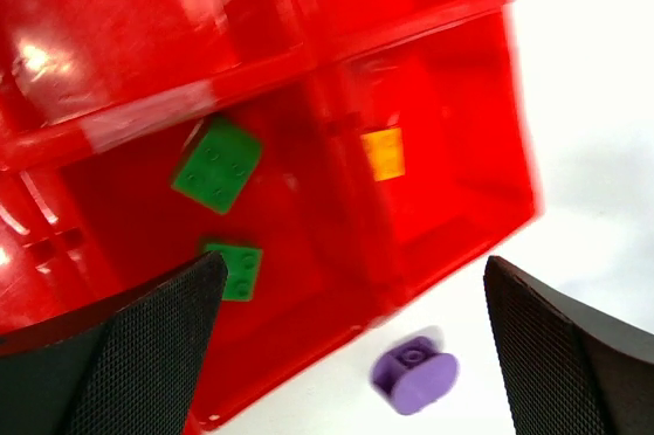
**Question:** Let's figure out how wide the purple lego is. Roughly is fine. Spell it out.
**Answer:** two inches

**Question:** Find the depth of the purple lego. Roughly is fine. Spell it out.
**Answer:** thirteen inches

